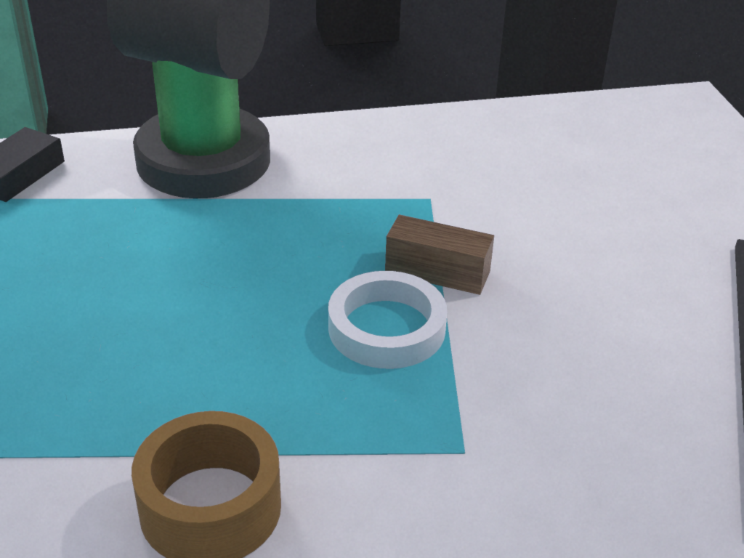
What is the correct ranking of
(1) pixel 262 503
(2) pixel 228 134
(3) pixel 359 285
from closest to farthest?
(1) pixel 262 503 < (3) pixel 359 285 < (2) pixel 228 134

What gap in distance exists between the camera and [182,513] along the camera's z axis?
2.287 ft

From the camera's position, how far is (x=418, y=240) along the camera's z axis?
37.47 inches

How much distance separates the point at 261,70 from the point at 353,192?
191.4 cm

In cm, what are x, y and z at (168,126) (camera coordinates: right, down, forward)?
(-20.7, -15.5, 106.1)

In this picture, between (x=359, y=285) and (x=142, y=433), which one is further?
(x=359, y=285)

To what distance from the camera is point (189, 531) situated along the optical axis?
2.288 feet

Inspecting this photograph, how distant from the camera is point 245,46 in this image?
1014 millimetres

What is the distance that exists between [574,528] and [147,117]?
7.082 feet

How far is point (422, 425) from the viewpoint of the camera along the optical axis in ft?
2.724

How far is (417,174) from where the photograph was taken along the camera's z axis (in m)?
1.119

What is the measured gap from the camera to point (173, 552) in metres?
0.717

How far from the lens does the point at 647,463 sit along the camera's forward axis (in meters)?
0.806

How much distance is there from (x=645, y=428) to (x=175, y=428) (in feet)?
1.213

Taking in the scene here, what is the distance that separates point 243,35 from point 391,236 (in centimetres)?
24.6

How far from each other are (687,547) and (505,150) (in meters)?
0.539

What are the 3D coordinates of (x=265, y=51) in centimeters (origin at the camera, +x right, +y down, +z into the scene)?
(-30.6, -65.6, 300.7)

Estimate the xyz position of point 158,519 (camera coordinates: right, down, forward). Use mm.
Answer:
(-144, 162, 702)

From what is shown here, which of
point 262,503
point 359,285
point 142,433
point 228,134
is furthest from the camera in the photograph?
point 228,134

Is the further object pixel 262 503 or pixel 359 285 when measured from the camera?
pixel 359 285

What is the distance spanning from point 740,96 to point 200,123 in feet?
7.185

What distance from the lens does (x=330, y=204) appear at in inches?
42.07
